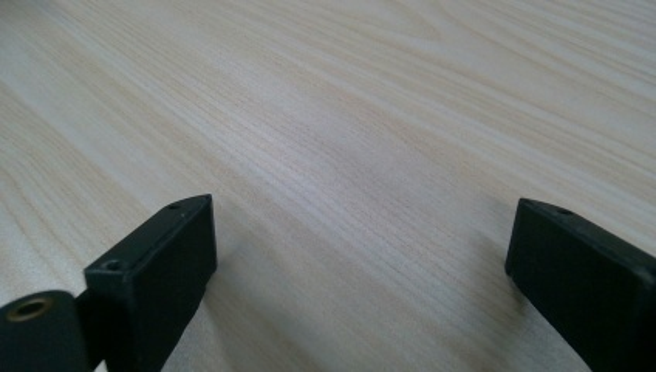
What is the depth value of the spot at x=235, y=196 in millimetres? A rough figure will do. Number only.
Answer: 112
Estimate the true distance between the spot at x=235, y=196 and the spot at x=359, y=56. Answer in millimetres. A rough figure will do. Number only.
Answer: 78
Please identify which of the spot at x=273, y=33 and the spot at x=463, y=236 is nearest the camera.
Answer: spot at x=463, y=236
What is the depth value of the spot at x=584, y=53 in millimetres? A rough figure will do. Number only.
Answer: 142
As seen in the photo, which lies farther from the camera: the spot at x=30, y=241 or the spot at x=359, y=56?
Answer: spot at x=359, y=56
